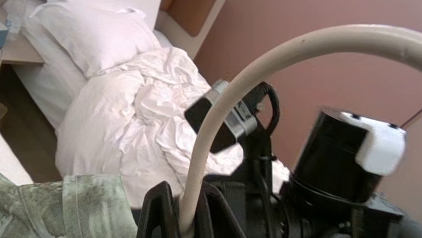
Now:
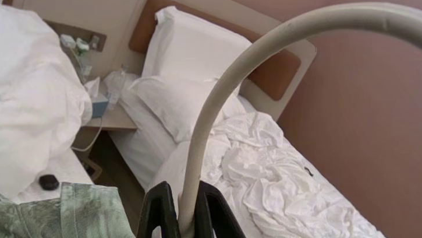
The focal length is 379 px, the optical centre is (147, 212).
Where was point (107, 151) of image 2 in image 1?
[13, 88]
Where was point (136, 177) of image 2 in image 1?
[46, 116]
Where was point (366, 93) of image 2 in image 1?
[277, 28]
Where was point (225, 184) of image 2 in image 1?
[138, 123]
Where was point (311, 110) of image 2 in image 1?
[227, 47]
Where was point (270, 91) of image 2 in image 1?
[186, 26]
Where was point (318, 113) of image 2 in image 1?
[233, 50]
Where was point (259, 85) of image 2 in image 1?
[176, 19]
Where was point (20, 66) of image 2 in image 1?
out of view
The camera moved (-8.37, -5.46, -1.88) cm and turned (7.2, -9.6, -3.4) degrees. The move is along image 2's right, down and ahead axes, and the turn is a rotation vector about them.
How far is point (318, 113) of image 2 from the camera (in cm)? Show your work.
Same point in image 1: (233, 50)
Lens distortion: small
With the camera's turn undone = (233, 50) rotated by (-7.2, 9.6, 3.4) degrees = (306, 104)
Disparity in x = 306 − 318 = -12 px
Pixels from centre = 306 − 147 = 159 px
Depth = (focal length × move right − pixels from centre × move ahead) ÷ disparity = (379 × (-8.37) − 159 × (-1.88)) ÷ (-12) = (-3172.23 − (-298.92)) ÷ (-12) = -2873.31 ÷ (-12) = 239.4 cm
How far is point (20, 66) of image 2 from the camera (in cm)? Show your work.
Same point in image 1: out of view, so can't triangulate
Depth by eye ≈ 98.9 cm
